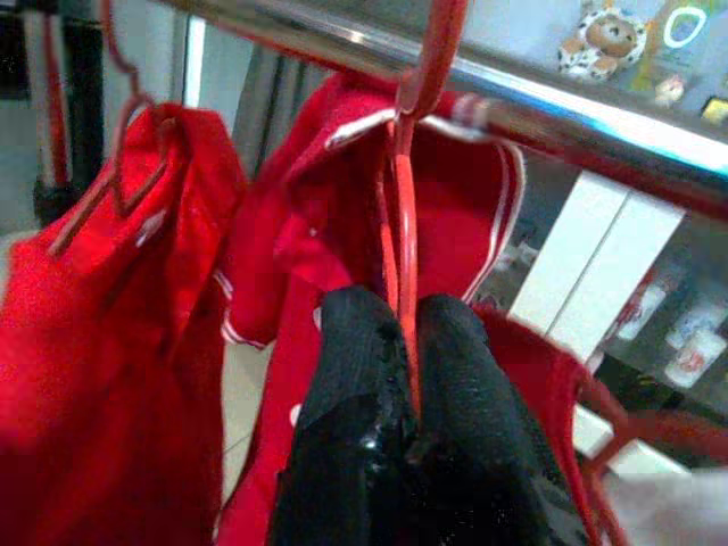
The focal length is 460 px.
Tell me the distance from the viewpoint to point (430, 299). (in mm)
87 mm

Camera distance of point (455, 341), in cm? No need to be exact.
7 cm

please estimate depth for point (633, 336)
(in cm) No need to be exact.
67 cm

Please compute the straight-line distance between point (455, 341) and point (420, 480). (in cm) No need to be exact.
2 cm

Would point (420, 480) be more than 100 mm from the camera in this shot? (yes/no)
no

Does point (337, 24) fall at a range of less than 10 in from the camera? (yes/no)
yes

